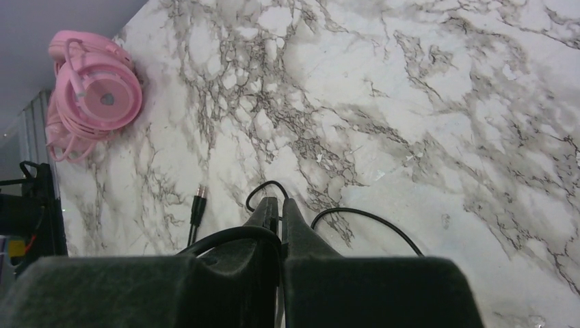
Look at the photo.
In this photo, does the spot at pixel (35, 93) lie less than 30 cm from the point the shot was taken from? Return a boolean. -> false
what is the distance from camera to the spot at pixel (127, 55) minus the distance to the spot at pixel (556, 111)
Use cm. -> Roughly 21.2 cm farther from the camera.
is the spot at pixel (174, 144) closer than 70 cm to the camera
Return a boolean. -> true
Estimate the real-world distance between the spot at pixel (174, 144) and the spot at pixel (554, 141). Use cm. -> That's roughly 40.4 cm.
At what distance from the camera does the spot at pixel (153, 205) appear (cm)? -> I'd estimate 39.3 cm.
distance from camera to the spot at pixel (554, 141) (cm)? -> About 22.4 cm from the camera.
